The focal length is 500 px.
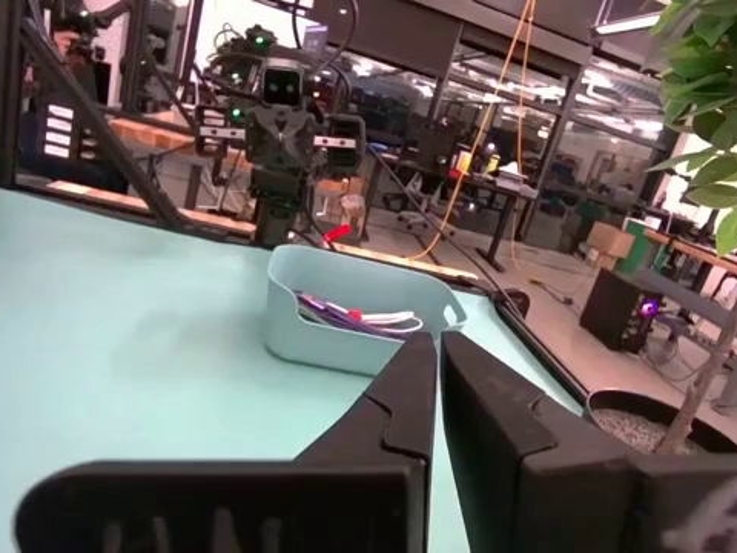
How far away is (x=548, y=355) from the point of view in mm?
628

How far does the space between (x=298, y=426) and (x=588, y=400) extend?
8.60 inches

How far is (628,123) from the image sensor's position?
463.3cm

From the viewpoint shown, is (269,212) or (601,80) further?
(601,80)

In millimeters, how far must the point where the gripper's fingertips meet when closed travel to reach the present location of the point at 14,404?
344

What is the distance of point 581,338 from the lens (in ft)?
10.597

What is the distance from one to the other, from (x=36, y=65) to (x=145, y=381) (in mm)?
476

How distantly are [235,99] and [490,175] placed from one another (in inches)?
148.48

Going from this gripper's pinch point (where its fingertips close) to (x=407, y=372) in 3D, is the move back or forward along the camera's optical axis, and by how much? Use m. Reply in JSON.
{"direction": "back", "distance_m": 0.025}

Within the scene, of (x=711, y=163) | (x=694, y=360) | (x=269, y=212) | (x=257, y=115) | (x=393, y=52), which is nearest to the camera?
(x=711, y=163)

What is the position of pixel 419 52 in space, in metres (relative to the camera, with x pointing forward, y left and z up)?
(4.292, -0.453, 1.949)

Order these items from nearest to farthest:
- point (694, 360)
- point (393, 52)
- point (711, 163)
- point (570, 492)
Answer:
point (570, 492) < point (711, 163) < point (694, 360) < point (393, 52)

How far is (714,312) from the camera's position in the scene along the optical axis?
2866mm

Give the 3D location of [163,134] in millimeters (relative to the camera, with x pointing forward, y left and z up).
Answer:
(1620, 650, 453)

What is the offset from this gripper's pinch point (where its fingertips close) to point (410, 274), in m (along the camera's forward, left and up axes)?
(0.491, -0.034, 0.020)

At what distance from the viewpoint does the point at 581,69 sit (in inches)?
175.28

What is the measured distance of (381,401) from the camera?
0.073 m

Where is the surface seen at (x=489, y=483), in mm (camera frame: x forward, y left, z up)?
(73, -18, -31)

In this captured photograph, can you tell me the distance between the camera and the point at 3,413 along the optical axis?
329 millimetres

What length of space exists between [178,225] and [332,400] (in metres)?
0.398

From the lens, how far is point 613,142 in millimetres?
4684

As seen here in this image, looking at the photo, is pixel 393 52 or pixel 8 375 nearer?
pixel 8 375

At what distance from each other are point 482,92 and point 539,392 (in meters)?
4.800

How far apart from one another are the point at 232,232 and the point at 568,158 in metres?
4.649

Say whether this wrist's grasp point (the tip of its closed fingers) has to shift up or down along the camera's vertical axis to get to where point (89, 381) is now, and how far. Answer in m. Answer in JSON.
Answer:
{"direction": "down", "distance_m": 0.060}

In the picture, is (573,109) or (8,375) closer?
(8,375)

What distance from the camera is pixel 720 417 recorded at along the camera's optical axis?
2.604m
